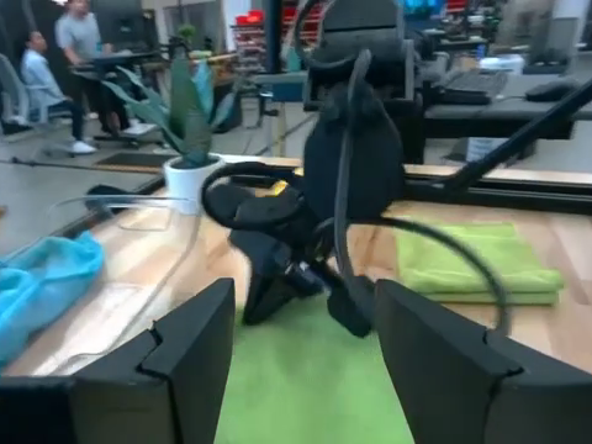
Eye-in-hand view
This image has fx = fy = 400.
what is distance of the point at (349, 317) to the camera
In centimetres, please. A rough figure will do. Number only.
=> 30
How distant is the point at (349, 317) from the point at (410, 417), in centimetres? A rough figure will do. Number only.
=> 21
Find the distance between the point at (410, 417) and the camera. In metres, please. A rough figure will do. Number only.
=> 0.09
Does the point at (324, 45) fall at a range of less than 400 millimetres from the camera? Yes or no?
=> yes
